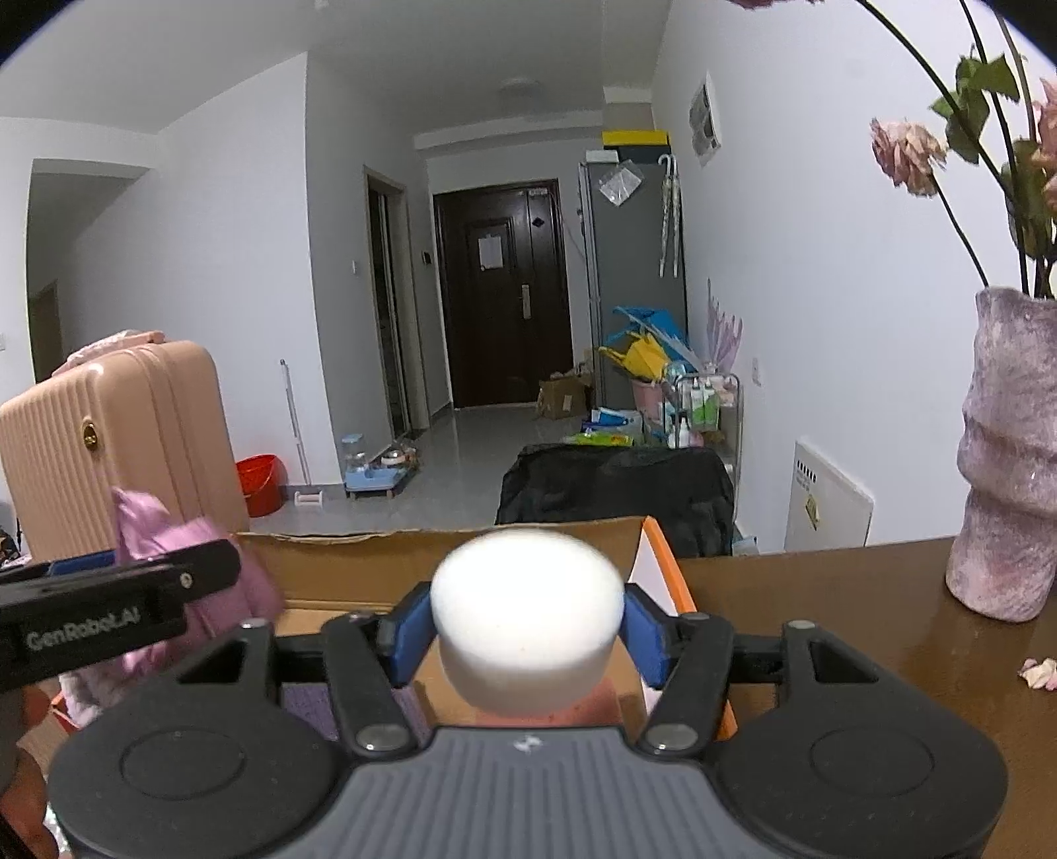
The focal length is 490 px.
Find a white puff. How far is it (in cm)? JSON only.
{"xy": [526, 604], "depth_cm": 11.4}
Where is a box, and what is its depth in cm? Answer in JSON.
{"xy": [328, 577], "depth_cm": 35.0}
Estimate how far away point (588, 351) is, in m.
4.402
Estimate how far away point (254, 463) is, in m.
2.579
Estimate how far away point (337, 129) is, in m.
2.272
